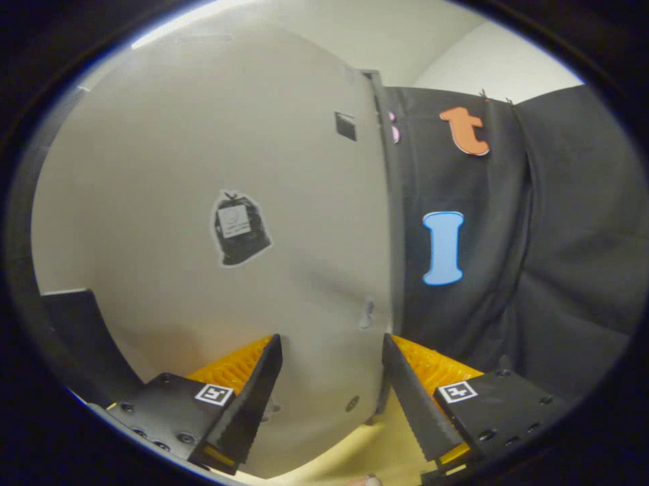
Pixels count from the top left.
From the lens, the spot at <416, 308> is about 68 cm away.
Looking through the camera, the spot at <493, 197> is about 55 cm away.
The spot at <433, 275> sits 65 cm from the camera.
The depth of the spot at <424, 100> is 57 cm.
